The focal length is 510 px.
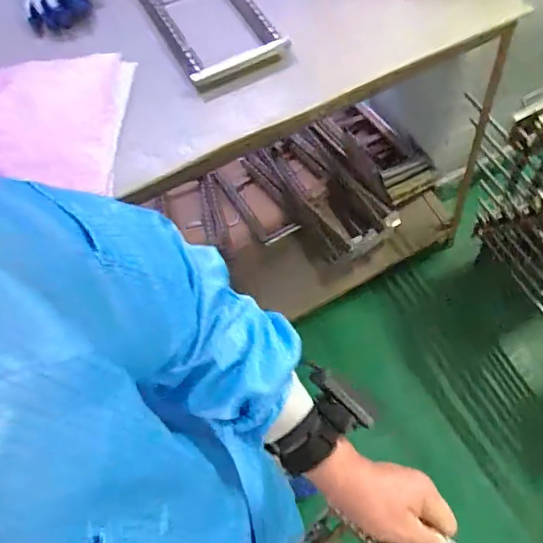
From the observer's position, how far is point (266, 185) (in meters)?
1.61

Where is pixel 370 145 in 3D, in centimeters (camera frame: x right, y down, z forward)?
(33.1, -41.6, 167.5)

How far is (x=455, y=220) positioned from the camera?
1.56 meters

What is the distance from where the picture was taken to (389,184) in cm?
151.8

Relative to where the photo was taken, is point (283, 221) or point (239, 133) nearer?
point (239, 133)

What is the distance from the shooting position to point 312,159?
5.560 feet

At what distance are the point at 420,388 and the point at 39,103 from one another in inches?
50.43

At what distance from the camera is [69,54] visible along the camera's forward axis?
1.02 metres

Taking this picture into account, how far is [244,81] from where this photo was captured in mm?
913

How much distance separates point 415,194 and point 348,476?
50.68 inches

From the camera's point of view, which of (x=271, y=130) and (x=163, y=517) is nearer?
(x=163, y=517)

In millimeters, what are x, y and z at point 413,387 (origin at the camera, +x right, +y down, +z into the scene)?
(463, 380, 1613)

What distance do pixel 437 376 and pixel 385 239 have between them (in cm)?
49.7

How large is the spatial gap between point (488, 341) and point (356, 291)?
45.9 centimetres

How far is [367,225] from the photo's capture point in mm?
1490

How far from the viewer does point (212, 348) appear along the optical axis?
1.351 feet

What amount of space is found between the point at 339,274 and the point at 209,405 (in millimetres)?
1129

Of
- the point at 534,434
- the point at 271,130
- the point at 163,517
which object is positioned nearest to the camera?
the point at 163,517

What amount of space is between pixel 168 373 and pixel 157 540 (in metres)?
0.14

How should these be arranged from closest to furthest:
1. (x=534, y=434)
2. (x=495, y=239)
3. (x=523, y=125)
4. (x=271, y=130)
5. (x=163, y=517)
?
(x=163, y=517), (x=271, y=130), (x=523, y=125), (x=495, y=239), (x=534, y=434)

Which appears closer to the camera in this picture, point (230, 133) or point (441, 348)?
point (230, 133)

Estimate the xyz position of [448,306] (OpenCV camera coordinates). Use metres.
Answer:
(0.579, 0.115, 1.602)

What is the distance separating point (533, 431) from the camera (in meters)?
1.50
